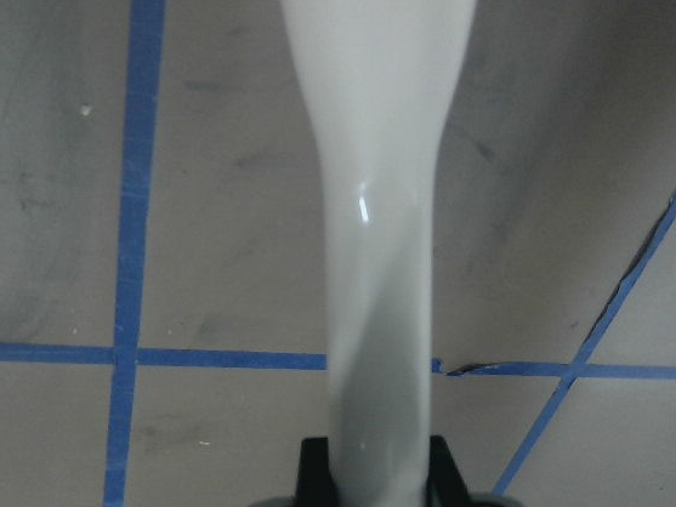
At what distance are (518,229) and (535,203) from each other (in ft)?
0.045

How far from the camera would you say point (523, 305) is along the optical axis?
27.7 cm

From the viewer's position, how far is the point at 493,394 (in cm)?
31.0

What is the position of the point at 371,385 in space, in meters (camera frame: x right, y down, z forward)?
(0.008, 0.029, 0.125)

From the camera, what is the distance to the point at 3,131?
180mm

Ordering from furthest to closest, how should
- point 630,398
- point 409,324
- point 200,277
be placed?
point 630,398
point 200,277
point 409,324

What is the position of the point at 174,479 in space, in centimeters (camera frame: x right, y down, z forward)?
(-8.5, 11.7, 28.7)

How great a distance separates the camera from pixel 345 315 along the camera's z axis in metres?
0.127

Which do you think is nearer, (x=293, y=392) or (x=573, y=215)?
(x=573, y=215)

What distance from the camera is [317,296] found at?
0.245 meters

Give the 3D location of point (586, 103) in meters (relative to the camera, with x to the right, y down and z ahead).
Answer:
(0.098, -0.059, 0.224)

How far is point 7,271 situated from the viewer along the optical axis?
20.5 cm

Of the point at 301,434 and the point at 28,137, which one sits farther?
the point at 301,434

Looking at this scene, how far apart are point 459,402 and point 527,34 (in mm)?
189

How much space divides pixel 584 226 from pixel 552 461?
18.2 cm

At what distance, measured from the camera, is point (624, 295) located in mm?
289

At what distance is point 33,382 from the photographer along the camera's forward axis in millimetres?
234

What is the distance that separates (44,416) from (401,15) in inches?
8.96

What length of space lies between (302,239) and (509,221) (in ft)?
0.299

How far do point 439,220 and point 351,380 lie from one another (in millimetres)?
126

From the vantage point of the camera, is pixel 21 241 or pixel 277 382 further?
pixel 277 382

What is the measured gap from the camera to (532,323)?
28.5 cm

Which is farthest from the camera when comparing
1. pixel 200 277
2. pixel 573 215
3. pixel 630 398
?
pixel 630 398
